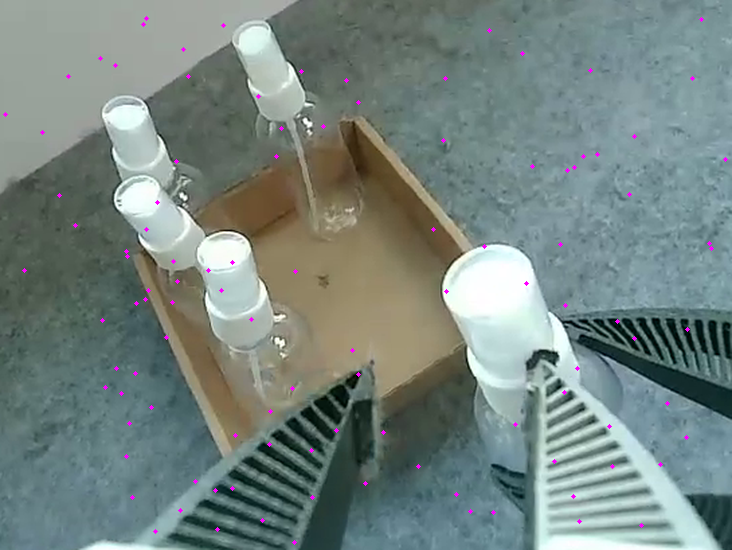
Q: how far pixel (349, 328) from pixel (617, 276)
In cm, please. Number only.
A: 14.7
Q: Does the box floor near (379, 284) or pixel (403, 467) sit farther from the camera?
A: box floor near (379, 284)
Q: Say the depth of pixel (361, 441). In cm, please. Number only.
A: 12.6
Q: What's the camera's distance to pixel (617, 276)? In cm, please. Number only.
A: 32.0
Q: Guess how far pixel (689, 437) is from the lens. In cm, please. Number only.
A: 27.6
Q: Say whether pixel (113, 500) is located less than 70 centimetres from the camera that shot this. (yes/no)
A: yes
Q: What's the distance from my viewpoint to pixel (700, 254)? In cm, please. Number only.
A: 31.5
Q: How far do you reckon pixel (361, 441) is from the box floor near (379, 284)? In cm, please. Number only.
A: 22.5
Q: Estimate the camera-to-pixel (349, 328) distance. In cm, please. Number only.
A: 33.9
